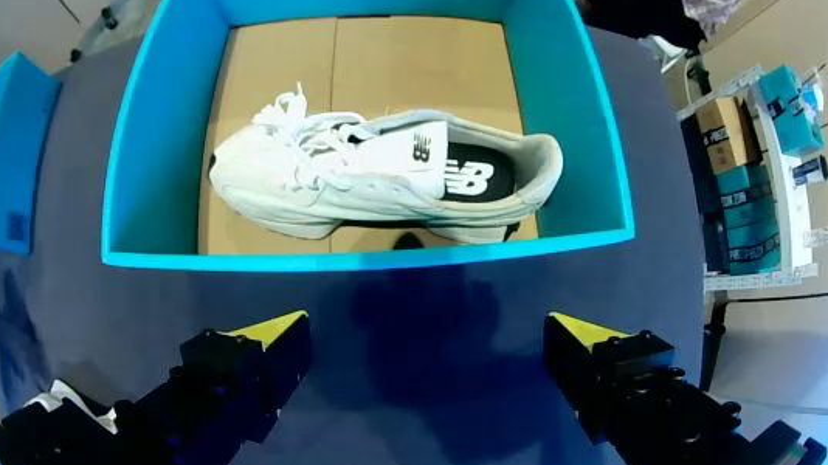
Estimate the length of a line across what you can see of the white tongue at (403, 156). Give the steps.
True size ≈ 6.2 cm
Edge pixels: (353, 152), (445, 160)
Size in pixels = √((445 − 353)² + (160 − 152)²) = 92 px
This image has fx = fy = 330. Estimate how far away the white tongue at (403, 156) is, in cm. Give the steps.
Depth = focal length × true size ÷ size in pixels = 330 × 6.2 ÷ 92 = 22.2 cm
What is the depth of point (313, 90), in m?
0.320
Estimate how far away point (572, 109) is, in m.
0.257
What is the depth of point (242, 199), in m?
0.230
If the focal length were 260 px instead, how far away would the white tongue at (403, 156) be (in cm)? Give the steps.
Depth = focal length × true size ÷ size in pixels = 260 × 6.2 ÷ 92 = 17.5 cm
